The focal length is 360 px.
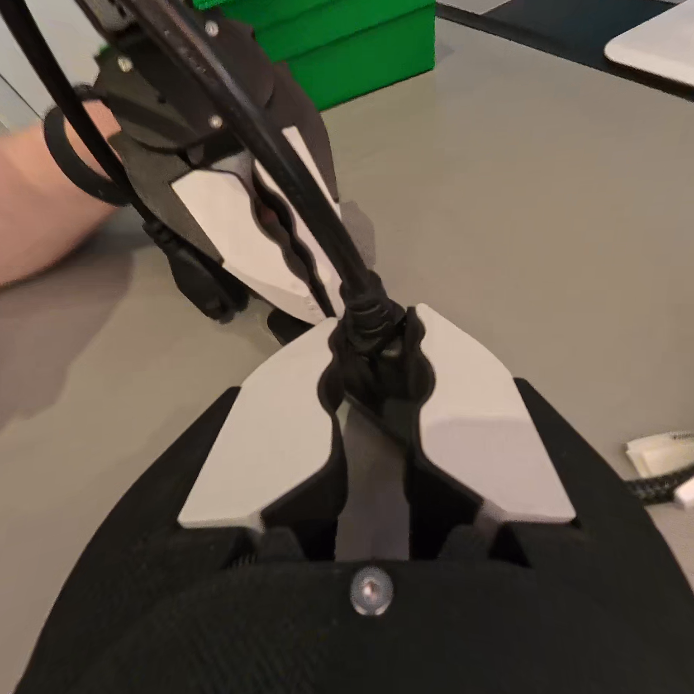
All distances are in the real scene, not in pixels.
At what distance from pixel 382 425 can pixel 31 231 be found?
1.023 feet

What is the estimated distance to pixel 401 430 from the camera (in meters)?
0.153

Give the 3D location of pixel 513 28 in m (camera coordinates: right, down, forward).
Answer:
(0.171, -0.324, 0.347)

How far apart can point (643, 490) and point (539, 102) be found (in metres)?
0.291

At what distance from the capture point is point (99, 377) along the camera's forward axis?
251 millimetres

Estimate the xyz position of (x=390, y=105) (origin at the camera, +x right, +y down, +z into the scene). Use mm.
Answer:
(43, -228, 333)

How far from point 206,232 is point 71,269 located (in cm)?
23.9

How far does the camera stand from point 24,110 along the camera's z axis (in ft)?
7.020

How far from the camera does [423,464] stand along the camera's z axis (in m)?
0.072

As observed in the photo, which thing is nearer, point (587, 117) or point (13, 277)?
point (587, 117)

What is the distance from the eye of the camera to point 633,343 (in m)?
0.156

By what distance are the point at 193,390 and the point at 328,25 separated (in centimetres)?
31.8

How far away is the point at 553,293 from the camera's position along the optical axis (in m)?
0.181

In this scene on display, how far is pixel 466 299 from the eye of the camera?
0.643 feet

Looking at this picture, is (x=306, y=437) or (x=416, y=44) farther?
(x=416, y=44)

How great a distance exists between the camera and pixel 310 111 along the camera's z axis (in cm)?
17.3

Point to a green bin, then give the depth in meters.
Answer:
[319,20], 0.299 meters

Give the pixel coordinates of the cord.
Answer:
(239, 103)

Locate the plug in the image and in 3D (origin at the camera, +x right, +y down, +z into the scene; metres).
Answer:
[373, 339], at (0.010, -0.003, 0.122)

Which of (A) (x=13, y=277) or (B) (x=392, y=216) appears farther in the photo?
(A) (x=13, y=277)
